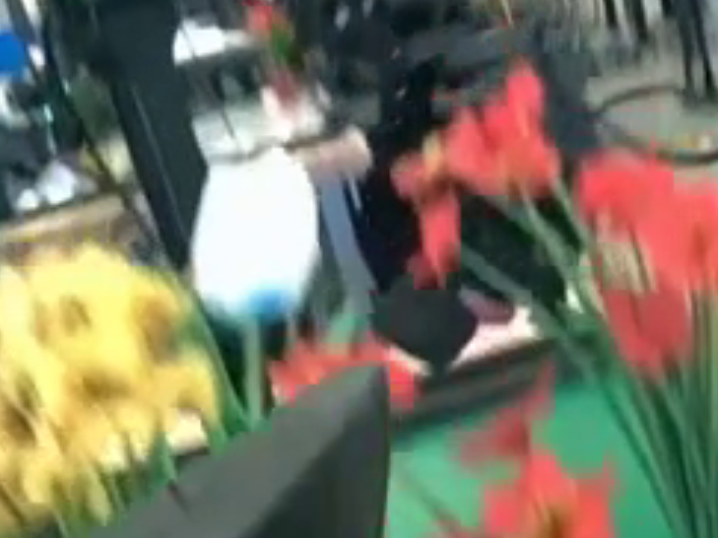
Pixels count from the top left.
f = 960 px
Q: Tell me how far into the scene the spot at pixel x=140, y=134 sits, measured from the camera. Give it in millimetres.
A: 715
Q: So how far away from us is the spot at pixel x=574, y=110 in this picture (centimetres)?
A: 49.8
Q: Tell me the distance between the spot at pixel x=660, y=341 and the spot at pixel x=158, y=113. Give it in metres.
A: 0.476
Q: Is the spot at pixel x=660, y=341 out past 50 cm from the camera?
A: Nope.
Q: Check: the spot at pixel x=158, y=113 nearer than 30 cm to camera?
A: Nope.
